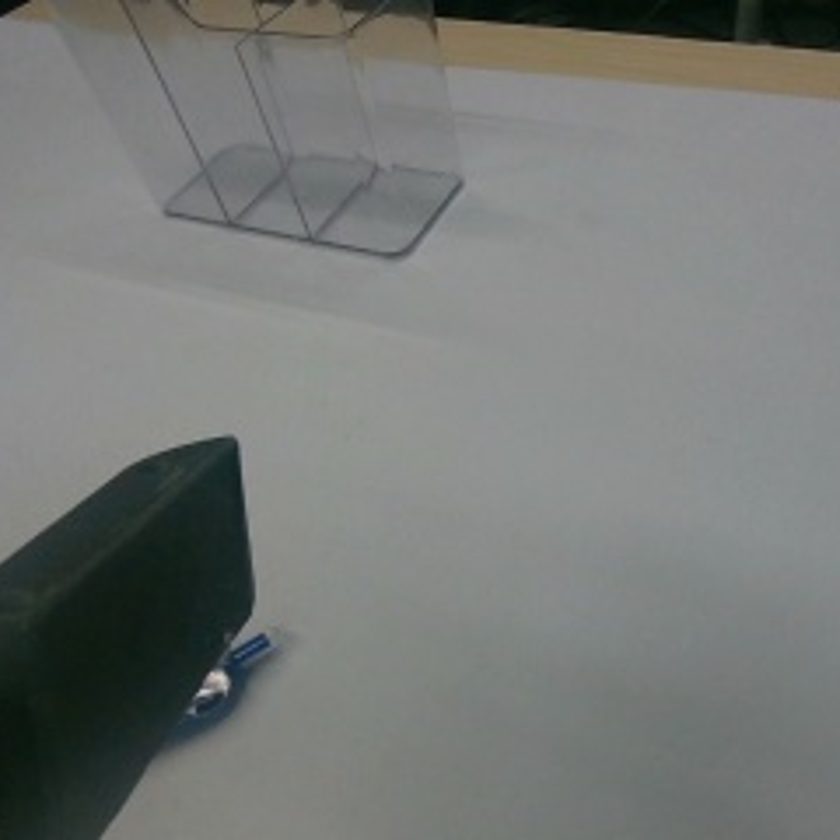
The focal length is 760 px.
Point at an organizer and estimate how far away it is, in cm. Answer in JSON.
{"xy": [274, 99], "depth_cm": 25.7}
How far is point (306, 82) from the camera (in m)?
0.247
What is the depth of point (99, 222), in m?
0.337
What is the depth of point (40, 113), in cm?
41.1
